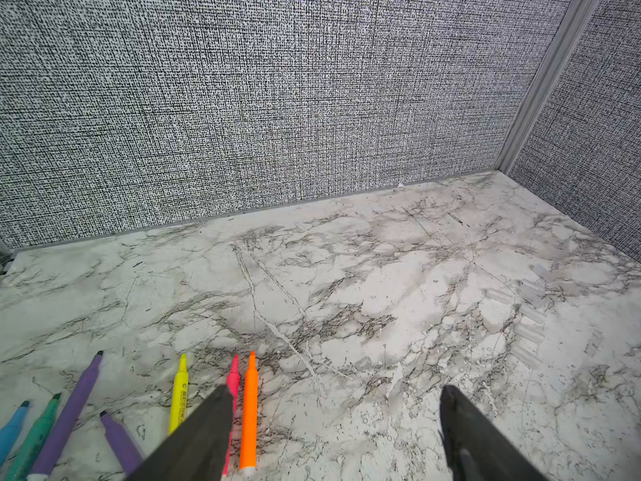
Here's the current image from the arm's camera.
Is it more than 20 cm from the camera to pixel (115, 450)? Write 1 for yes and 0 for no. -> 1
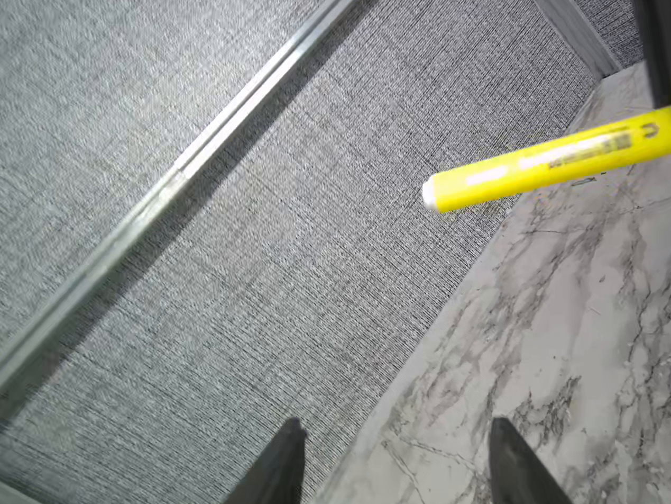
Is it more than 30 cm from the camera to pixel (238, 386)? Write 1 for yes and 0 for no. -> 1
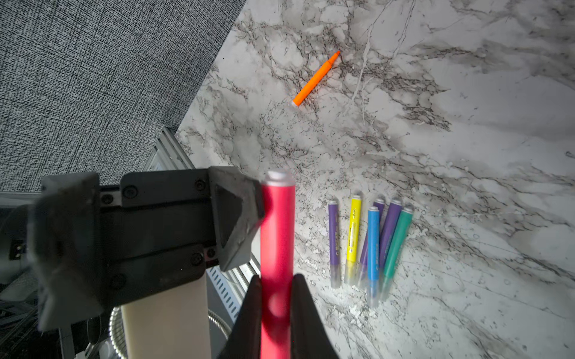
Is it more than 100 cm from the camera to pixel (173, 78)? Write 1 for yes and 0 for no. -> 0
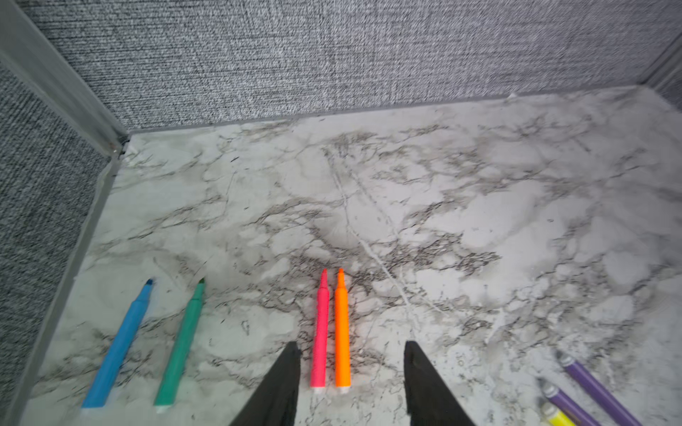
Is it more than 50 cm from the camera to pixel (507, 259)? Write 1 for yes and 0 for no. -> 0
